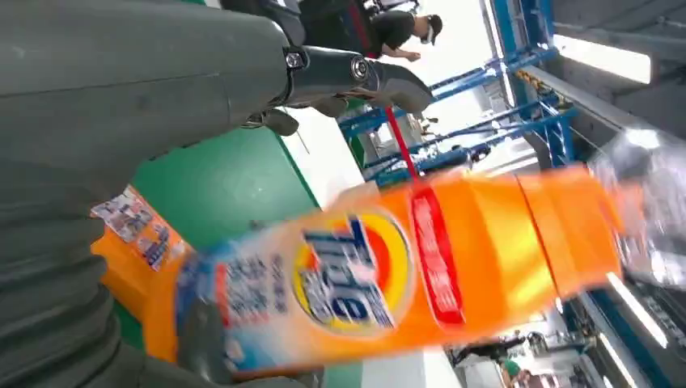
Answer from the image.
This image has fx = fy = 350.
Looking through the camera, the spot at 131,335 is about 0.334 meters away.
